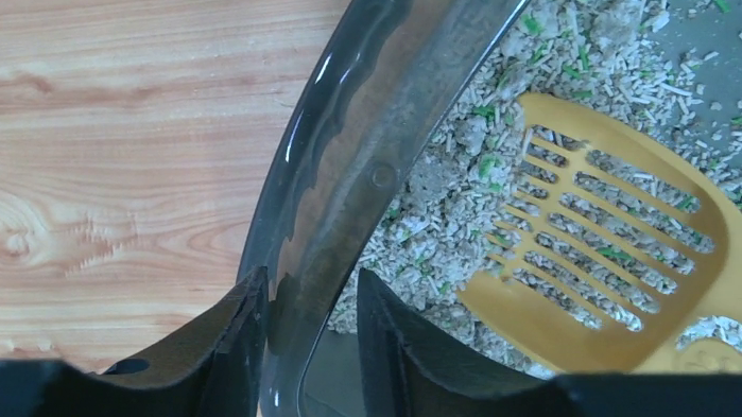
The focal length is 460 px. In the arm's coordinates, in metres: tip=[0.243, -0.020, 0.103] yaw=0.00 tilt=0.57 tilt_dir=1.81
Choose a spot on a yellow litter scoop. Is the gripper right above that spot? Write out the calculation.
Yellow litter scoop: at (551, 329)
Spot straight below the gripper: (313, 275)
Offset right in the image ≈ 0.105 m
Offset up in the image ≈ -0.053 m
Image right, in the arm's axes = (cos(yaw), sin(yaw)) = (cos(0.00), sin(0.00)) = (1.000, 0.000)
Image up, in the arm's axes = (-sin(yaw), cos(yaw)) = (0.000, 1.000)
Move = offset right · image right + offset up · image up = 0.105 · (1.000, 0.000) + (-0.053) · (0.000, 1.000) = (0.105, -0.053) m
Target = tip + move = (0.243, -0.020) + (0.105, -0.053) = (0.348, -0.073) m
Distance to move = √(0.105² + (-0.053)²) = 0.118 m
Lined up (within 0.02 m)? 0.118 ≥ 0.02, so no
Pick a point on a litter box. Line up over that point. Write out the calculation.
Litter box: at (432, 11)
Spot straight below the gripper: (313, 275)
Offset right in the image ≈ 0.029 m
Offset up in the image ≈ 0.077 m
Image right, in the arm's axes = (cos(yaw), sin(yaw)) = (cos(0.00), sin(0.00)) = (1.000, 0.000)
Image up, in the arm's axes = (-sin(yaw), cos(yaw)) = (0.000, 1.000)
Move = offset right · image right + offset up · image up = 0.029 · (1.000, 0.000) + 0.077 · (0.000, 1.000) = (0.029, 0.077) m
Target = tip + move = (0.243, -0.020) + (0.029, 0.077) = (0.272, 0.057) m
Distance to move = √(0.029² + 0.077²) = 0.082 m
Already lined up (within 0.02 m)? 0.082 ≥ 0.02, so no
